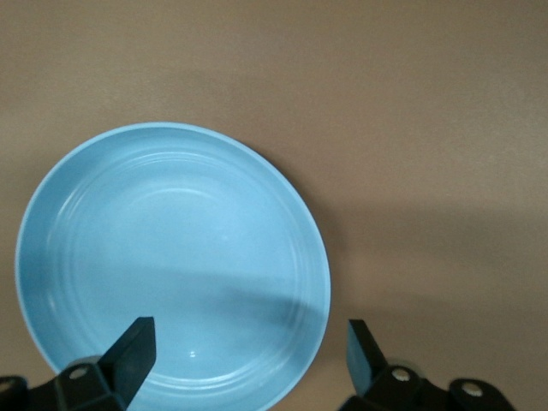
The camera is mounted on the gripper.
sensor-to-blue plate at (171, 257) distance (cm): 22.0
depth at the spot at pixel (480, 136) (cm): 19.8
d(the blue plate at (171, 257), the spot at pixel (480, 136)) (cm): 20.8
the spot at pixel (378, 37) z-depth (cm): 19.6
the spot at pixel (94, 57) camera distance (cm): 21.3
